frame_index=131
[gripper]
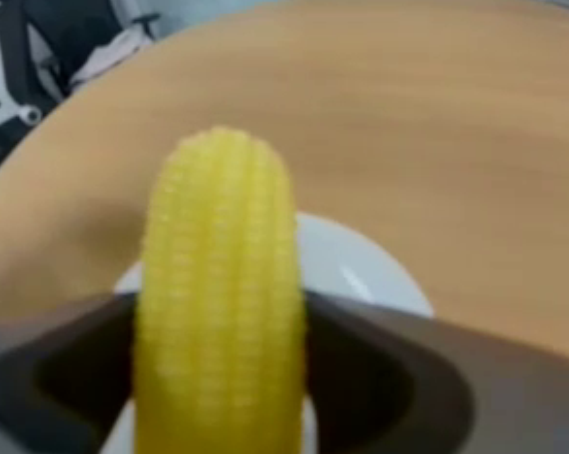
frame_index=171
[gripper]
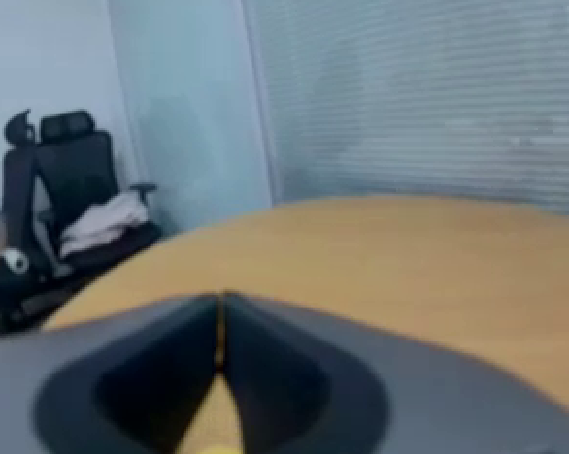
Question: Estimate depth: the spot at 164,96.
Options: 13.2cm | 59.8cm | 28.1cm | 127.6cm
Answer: 127.6cm

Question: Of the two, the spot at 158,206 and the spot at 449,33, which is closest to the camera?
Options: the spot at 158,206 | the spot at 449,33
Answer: the spot at 449,33

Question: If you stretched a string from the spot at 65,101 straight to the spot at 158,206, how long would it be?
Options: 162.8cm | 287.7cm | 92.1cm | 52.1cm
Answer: 92.1cm

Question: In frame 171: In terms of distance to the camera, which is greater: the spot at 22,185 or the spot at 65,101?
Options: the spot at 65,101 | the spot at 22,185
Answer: the spot at 65,101

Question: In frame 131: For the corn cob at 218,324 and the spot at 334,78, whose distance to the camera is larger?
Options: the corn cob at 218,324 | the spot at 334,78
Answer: the spot at 334,78

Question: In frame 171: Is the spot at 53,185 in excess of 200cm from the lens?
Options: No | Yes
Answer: No

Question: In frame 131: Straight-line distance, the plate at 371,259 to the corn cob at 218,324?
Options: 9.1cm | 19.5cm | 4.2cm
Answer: 9.1cm

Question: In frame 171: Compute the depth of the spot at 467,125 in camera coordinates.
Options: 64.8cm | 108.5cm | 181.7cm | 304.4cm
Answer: 64.8cm

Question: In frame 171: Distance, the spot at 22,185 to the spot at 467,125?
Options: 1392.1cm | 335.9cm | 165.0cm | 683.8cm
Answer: 165.0cm

